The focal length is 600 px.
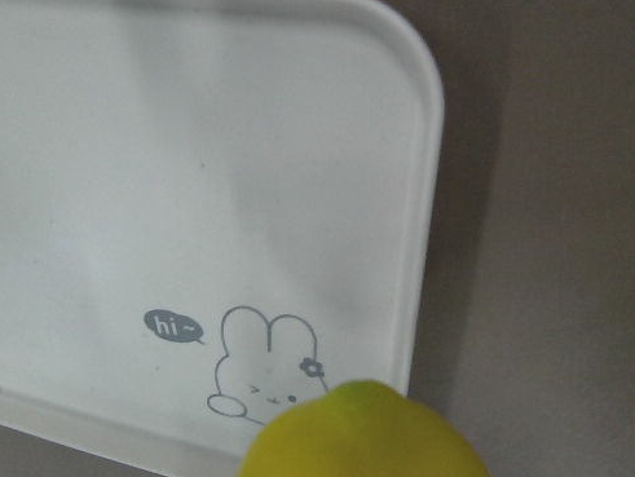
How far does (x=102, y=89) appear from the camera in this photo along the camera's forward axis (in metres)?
0.219

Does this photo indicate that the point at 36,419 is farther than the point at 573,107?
Yes

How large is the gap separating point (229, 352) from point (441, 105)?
0.141 metres

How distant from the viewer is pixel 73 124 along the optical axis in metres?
0.229

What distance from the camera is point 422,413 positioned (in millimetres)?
138

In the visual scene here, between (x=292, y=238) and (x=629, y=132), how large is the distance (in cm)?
11.4

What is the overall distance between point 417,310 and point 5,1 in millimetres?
184

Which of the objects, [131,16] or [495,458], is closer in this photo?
[131,16]

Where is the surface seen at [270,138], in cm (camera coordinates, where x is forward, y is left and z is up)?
(20.6, 1.6, 3.4)

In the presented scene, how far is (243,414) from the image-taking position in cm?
26.9

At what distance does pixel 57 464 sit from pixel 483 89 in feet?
0.998

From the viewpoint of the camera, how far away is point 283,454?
0.127m

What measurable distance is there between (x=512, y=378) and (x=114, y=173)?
17.0 centimetres

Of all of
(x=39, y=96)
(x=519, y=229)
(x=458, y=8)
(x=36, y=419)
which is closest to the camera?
(x=458, y=8)

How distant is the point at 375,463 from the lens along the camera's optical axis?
0.119 metres

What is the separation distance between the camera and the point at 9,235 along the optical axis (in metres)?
0.266

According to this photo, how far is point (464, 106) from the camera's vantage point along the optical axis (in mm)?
184

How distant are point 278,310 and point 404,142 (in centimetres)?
8.6

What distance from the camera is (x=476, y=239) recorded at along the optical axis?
0.659 feet

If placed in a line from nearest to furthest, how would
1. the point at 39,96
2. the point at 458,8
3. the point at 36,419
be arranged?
1. the point at 458,8
2. the point at 39,96
3. the point at 36,419

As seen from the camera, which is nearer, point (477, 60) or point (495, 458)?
point (477, 60)

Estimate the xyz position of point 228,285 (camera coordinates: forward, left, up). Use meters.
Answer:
(0.240, 0.036, -0.019)

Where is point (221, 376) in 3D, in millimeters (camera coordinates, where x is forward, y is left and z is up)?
(264, 42, -61)
